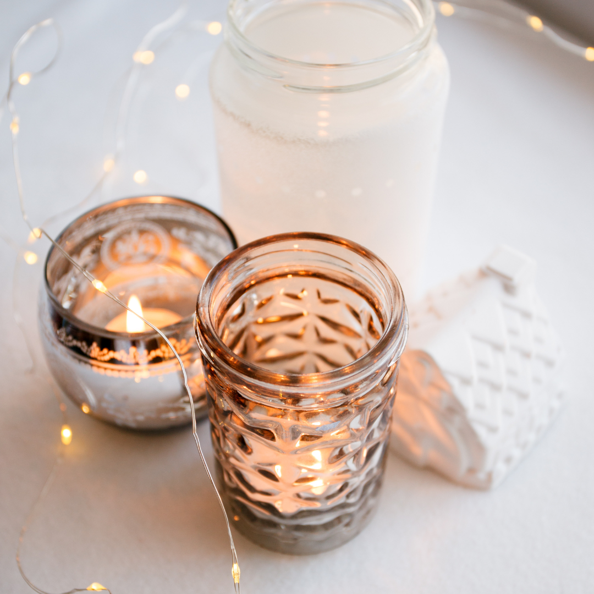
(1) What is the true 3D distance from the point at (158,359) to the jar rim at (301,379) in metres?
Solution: 0.072
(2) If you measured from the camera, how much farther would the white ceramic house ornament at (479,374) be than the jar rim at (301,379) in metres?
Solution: 0.063
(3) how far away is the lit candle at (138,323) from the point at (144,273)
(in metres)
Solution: 0.039
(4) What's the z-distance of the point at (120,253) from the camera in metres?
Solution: 0.429
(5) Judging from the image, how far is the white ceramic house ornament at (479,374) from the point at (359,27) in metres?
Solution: 0.140
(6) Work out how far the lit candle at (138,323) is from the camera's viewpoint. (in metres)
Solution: 0.403
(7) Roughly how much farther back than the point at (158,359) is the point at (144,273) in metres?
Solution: 0.066
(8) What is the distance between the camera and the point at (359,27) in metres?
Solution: 0.408
